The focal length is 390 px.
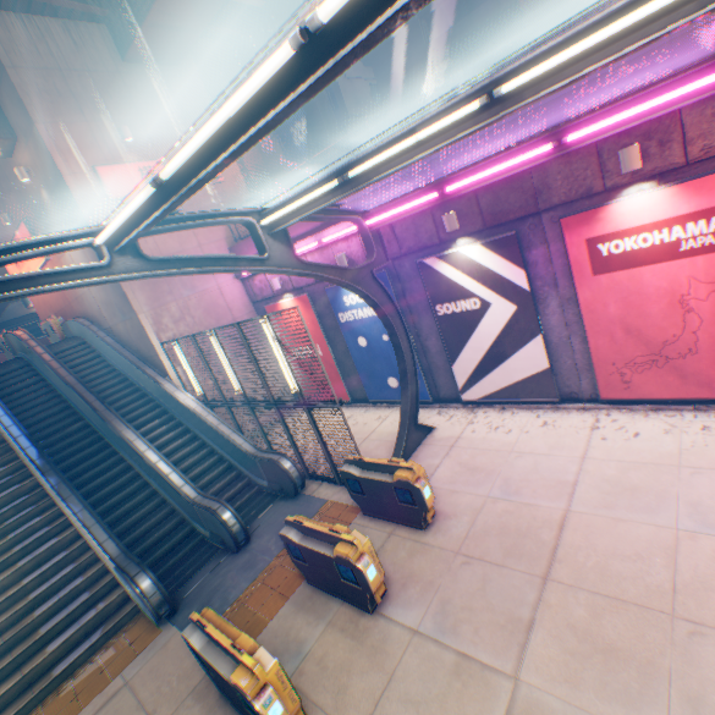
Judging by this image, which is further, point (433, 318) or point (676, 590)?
point (433, 318)

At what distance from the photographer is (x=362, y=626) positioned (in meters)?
6.46

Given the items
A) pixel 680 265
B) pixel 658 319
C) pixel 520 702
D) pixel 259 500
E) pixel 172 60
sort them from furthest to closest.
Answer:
pixel 172 60
pixel 259 500
pixel 658 319
pixel 680 265
pixel 520 702

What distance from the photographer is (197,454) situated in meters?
12.2

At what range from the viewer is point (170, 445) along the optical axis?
40.4ft

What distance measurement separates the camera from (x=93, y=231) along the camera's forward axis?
5373mm

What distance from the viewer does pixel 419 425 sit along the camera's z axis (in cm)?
1087

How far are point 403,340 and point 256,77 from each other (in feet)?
27.5

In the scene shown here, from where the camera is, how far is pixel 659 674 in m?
4.60

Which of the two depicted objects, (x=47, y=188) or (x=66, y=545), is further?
(x=47, y=188)

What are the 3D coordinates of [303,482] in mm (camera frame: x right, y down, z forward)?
(-1460, 3374, 10645)

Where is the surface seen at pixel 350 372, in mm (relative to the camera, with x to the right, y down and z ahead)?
(-273, 532, 14301)

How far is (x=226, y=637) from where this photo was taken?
5.45m

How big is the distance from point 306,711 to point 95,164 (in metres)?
15.0

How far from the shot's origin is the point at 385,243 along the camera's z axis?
10.9m

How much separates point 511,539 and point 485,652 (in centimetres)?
196

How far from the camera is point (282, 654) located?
21.3 feet

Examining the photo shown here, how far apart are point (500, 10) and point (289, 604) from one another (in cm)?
3160

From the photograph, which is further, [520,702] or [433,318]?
[433,318]

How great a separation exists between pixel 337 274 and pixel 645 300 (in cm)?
634

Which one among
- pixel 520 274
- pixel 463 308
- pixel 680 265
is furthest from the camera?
pixel 463 308

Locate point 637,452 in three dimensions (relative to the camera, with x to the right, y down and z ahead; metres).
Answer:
(5.46, 1.86, 7.75)

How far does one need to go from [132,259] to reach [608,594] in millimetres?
8355
